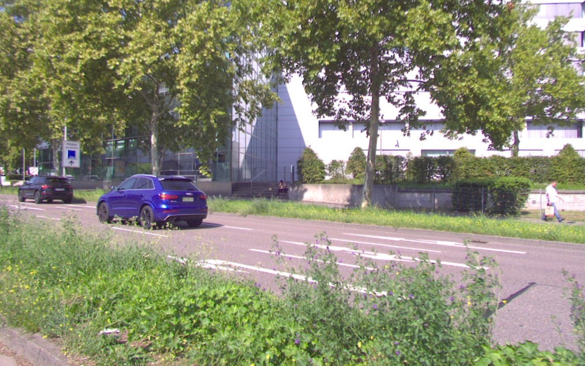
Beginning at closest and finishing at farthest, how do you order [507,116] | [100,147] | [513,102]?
[513,102] < [507,116] < [100,147]

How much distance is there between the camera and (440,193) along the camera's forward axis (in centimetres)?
2561

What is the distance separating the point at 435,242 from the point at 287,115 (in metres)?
49.2

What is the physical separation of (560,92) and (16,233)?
3299cm

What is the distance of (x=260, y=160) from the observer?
48.1 meters

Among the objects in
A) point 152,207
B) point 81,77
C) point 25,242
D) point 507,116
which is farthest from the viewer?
point 81,77

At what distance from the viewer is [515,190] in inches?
828

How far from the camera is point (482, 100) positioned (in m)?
14.4

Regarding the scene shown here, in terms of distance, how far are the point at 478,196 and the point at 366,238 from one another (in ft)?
44.3

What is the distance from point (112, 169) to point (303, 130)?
95.9ft

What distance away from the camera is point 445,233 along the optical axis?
12.5m

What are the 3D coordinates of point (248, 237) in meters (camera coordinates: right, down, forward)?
(-1.14, 1.36, 11.52)

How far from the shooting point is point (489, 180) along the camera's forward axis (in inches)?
870

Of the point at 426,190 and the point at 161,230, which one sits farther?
the point at 426,190

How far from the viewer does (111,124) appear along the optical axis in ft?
117

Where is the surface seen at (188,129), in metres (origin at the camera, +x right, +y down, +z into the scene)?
(-5.69, -2.87, 24.37)

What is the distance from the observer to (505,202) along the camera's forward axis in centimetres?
2138

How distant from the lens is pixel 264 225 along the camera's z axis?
15.1 m

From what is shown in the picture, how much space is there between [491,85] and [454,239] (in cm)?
616

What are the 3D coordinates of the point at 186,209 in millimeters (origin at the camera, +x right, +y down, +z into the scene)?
(-2935, 714, 12406)

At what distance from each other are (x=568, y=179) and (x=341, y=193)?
1348 centimetres

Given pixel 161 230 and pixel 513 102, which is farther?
pixel 513 102

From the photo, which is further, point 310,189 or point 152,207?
point 310,189
